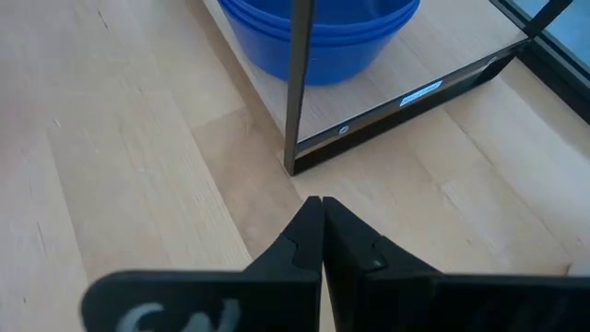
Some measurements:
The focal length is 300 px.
- How far would I have to move to get from the spot at pixel <229, 261> to the spot at pixel <41, 225> in a straight line?
[a] 11 cm
[b] 3 cm
[c] 5 cm
[d] 1 cm
- [a] 11 cm
- How far would I have to move to get from the spot at pixel <308, 253> to the spot at pixel <32, 207> in a straight line?
[a] 19 cm
[b] 86 cm
[c] 41 cm
[d] 9 cm
- [a] 19 cm
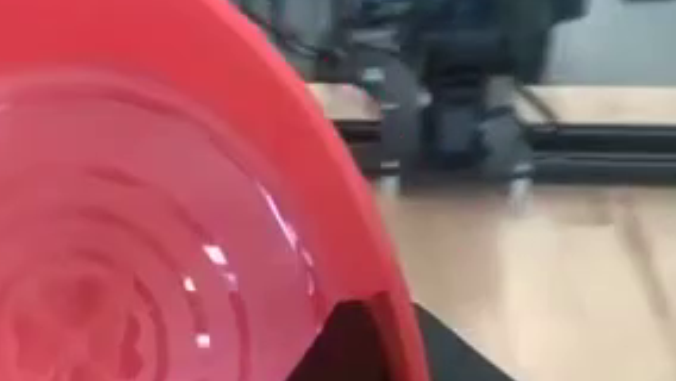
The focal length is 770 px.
- How far would I have to move to get from the spot at pixel <15, 132> to the spot at pixel <546, 282> in a straight line?
[a] 39 cm
[b] 76 cm
- [a] 39 cm
- How far would I have to move to get from the spot at pixel <215, 160> to the spot at pixel <358, 89> in a straight line?
[a] 28 cm
[b] 88 cm
[c] 50 cm
- [c] 50 cm
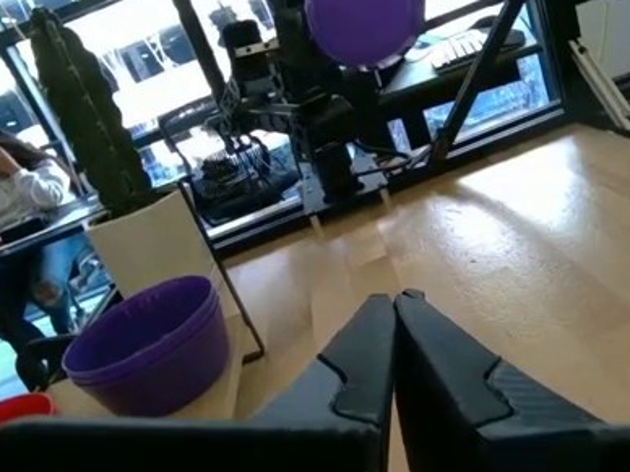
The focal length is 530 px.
- How far would I have to move to get from the spot at pixel <164, 107> to the spot at pixel <203, 39> in a straight line?
[a] 202 cm
[b] 122 cm
[c] 74 cm
- [a] 202 cm
- How far would I have to move to get from the spot at pixel <28, 120> to the spot at pixel <260, 341> in a straight line?
[a] 153 cm
[b] 75 cm
[c] 312 cm
[d] 634 cm
- [c] 312 cm
